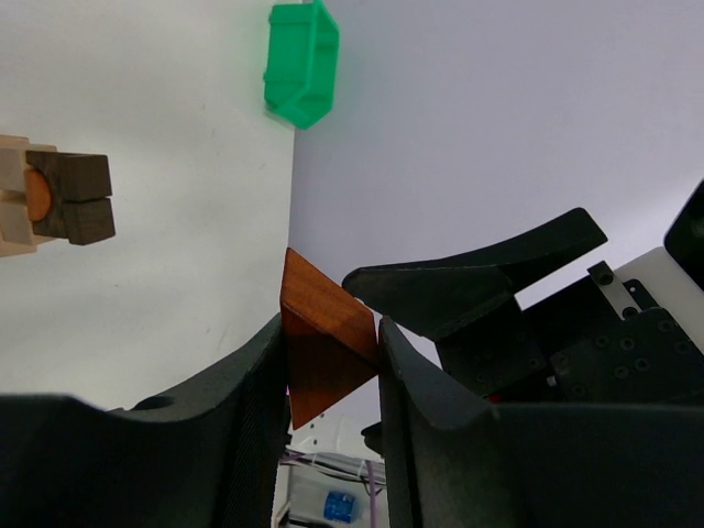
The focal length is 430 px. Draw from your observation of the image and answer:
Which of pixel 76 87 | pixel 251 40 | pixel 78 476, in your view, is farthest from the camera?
pixel 251 40

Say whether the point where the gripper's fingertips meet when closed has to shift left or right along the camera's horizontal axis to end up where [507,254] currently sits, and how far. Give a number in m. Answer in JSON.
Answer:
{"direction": "right", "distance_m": 0.078}

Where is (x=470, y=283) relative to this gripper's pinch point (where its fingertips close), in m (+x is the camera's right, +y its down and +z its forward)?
(0.060, -0.010, 0.046)

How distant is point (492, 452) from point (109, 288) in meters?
0.48

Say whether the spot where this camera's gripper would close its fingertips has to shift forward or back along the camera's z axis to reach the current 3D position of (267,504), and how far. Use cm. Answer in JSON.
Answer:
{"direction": "back", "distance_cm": 5.6}

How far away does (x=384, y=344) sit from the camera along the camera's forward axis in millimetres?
108

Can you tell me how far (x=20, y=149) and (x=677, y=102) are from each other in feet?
2.84

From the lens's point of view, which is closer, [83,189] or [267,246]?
[83,189]

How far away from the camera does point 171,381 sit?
0.56 meters

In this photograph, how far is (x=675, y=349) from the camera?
0.538 feet

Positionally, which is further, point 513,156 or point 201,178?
point 513,156

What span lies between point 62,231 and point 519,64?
2.408 ft

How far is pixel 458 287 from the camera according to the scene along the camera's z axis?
197 millimetres

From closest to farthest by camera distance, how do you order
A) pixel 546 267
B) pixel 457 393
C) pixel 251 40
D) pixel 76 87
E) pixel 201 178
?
pixel 457 393 → pixel 546 267 → pixel 76 87 → pixel 201 178 → pixel 251 40

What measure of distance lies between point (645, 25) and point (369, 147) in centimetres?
48.4

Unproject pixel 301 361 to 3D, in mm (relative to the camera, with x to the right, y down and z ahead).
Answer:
(-15, 29, 130)

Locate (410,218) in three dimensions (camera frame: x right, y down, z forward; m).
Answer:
(0.117, -0.094, 0.834)

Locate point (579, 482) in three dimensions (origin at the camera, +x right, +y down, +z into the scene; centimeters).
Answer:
(1.6, 1.5, 3.0)

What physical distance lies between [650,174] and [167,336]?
31.04 inches

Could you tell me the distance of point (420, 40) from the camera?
0.77 metres

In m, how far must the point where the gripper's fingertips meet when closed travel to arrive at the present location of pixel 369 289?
0.04

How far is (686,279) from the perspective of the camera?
18.5 cm

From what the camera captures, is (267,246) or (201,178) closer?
(201,178)

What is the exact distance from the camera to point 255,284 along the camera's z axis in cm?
75.1

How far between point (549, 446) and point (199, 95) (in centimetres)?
58.6

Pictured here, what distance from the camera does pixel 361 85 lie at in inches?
32.07

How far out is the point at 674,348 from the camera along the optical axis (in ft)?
0.54
